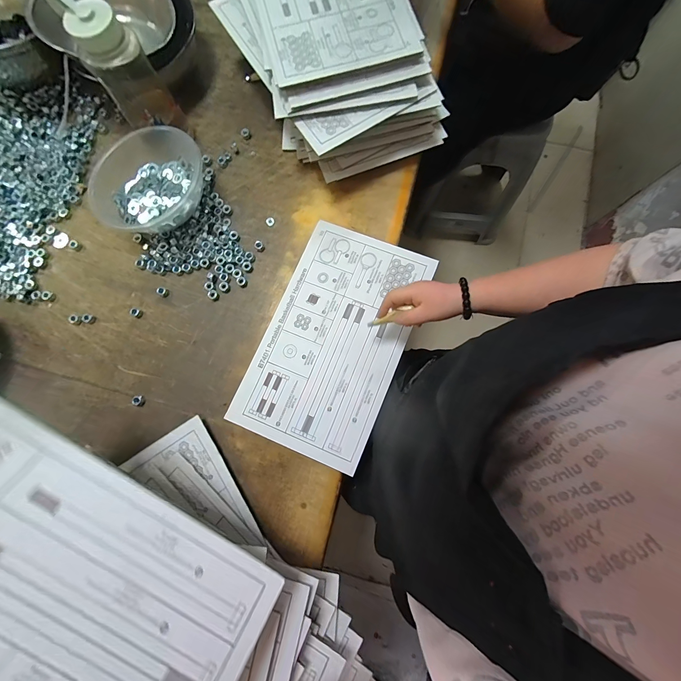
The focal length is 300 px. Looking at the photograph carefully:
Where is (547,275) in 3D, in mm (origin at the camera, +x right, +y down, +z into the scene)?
(232, -73, 338)

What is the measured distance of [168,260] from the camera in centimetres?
53.2

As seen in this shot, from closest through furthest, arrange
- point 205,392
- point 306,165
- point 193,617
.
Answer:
point 193,617 < point 205,392 < point 306,165

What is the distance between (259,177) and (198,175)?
0.363 ft

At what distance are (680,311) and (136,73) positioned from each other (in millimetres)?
740

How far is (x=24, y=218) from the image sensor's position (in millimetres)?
560

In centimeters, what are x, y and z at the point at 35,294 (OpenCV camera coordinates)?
(-55.1, -8.4, 54.6)

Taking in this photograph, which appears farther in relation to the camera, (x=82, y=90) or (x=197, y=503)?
(x=82, y=90)

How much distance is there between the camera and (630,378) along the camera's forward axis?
152 millimetres

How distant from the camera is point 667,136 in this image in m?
0.950

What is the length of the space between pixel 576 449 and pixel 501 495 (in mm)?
43

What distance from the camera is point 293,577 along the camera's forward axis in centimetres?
34.4

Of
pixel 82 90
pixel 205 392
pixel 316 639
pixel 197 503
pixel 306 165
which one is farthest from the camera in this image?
pixel 82 90

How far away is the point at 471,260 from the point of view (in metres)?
1.333

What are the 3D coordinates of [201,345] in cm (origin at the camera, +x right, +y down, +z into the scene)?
(-23.8, 0.9, 51.8)

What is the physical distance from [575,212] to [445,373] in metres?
1.578

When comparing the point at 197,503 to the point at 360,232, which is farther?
the point at 360,232

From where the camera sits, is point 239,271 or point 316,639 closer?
point 316,639

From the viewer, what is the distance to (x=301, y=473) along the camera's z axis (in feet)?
1.562

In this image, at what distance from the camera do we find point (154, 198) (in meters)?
0.524

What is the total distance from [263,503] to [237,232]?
1.515ft

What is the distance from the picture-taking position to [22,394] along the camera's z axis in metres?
0.516

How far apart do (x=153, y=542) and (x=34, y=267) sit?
57.2 cm
